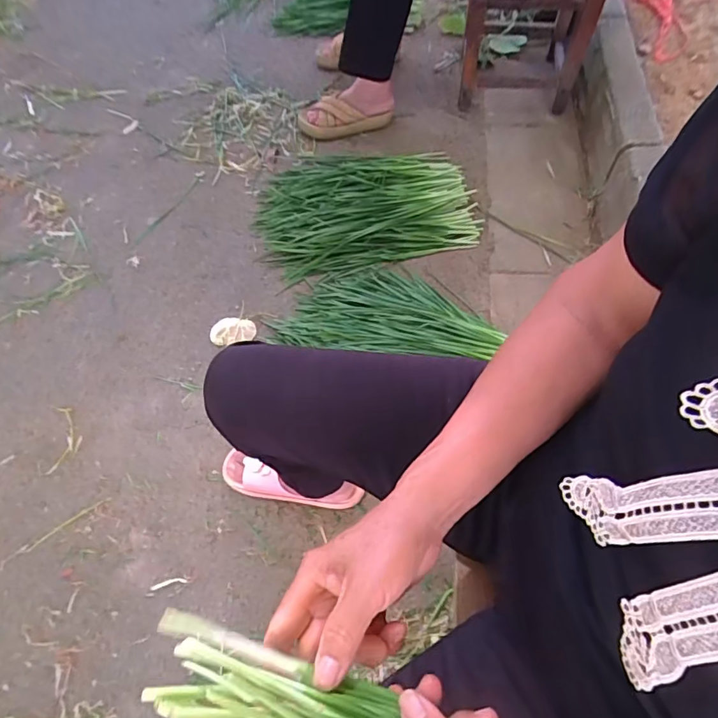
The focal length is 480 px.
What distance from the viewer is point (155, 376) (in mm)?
937

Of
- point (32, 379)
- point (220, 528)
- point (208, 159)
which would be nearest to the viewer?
point (220, 528)

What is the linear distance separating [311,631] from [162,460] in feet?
2.10

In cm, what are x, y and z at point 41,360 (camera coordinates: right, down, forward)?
(-65.2, 0.3, 99.3)

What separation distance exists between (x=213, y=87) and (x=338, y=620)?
165.4cm

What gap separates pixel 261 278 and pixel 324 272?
140 mm

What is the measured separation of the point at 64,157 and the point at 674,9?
2.02m

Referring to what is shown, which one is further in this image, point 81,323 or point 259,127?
point 259,127

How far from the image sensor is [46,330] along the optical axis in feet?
3.37

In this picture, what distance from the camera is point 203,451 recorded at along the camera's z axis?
0.87 metres

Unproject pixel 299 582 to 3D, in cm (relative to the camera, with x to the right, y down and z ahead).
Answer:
(-3.7, 14.0, 30.2)

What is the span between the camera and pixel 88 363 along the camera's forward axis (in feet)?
3.29

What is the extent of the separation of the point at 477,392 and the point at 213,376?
25.0 cm

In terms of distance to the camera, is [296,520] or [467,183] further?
[467,183]

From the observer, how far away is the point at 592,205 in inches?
44.78

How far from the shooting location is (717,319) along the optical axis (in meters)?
0.22

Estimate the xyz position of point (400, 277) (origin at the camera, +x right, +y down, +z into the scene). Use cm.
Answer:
(8.7, -17.3, 102.5)

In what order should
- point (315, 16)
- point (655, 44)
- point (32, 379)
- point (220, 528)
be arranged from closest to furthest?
1. point (220, 528)
2. point (32, 379)
3. point (655, 44)
4. point (315, 16)

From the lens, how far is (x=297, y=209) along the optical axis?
3.635 ft

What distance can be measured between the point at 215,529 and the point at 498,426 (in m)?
0.62

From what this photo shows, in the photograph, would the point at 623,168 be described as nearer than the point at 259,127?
Yes

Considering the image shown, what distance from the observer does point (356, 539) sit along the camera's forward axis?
0.30m

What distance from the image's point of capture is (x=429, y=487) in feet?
1.04
